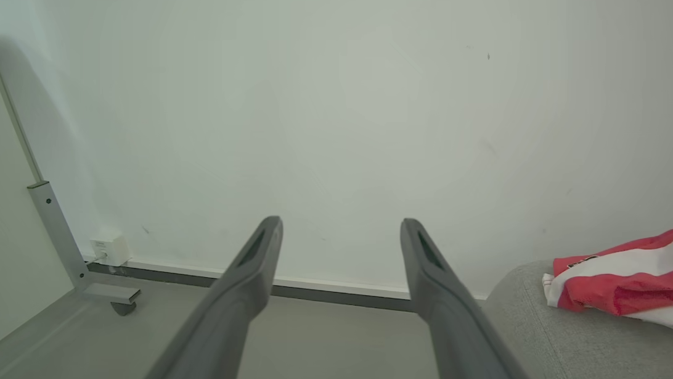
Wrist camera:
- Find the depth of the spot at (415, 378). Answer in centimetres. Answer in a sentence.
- The camera's distance to the spot at (415, 378) comes out to 59 centimeters.
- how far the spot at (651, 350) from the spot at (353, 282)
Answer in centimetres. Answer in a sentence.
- The spot at (353, 282) lies at a distance from the spot at (651, 350) of about 59 centimeters.
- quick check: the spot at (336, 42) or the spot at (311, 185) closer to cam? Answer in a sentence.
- Out of the spot at (336, 42) and the spot at (311, 185), closest to the camera is the spot at (336, 42).
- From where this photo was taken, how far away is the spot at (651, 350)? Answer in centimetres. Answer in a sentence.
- In camera coordinates, the spot at (651, 350) has a depth of 23 centimeters.
